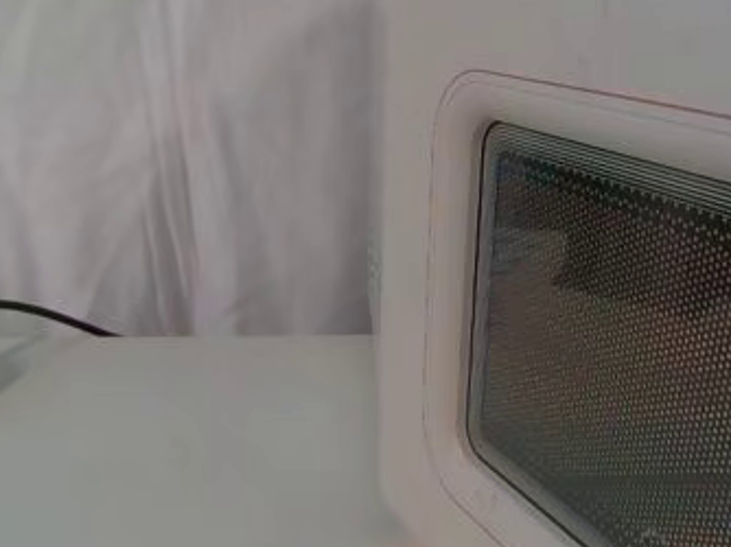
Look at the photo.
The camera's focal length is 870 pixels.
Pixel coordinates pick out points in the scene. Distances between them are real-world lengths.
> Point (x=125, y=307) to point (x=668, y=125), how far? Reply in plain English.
The Euclidean distance from point (x=125, y=307) to point (x=668, y=125) measures 0.547 meters.
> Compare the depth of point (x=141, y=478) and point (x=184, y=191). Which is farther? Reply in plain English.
Between point (x=141, y=478) and point (x=184, y=191), the one lying at greater depth is point (x=184, y=191).
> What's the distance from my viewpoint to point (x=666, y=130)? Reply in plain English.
Point (x=666, y=130) appears at a camera distance of 0.219 meters.
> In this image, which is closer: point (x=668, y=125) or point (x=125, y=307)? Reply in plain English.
Checking point (x=668, y=125) against point (x=125, y=307), the one with less depth is point (x=668, y=125).
